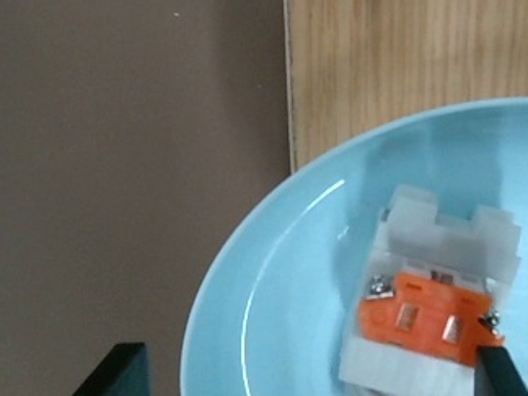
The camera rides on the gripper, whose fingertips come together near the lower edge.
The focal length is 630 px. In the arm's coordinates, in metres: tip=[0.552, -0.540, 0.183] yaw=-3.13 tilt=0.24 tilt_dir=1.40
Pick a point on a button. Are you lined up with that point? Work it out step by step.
Button: at (426, 325)
Going straight down, the gripper lands at: (320, 321)
Offset right in the image ≈ 0.029 m
Offset up in the image ≈ 0.018 m
Image right, in the arm's axes = (cos(yaw), sin(yaw)) = (cos(-3.13), sin(-3.13)) = (-1.000, -0.012)
Image up, in the arm's axes = (-sin(yaw), cos(yaw)) = (0.012, -1.000)
Move = offset right * image right + offset up * image up = 0.029 * (-1.000, -0.012) + 0.018 * (0.012, -1.000) = (-0.029, -0.018) m
New position = tip + move = (0.552, -0.540) + (-0.029, -0.018) = (0.523, -0.558) m
Length of the move = sqrt((-0.029)^2 + (-0.018)^2) = 0.034 m
Lined up (within 0.02 m)? 0.034 >= 0.02, so no
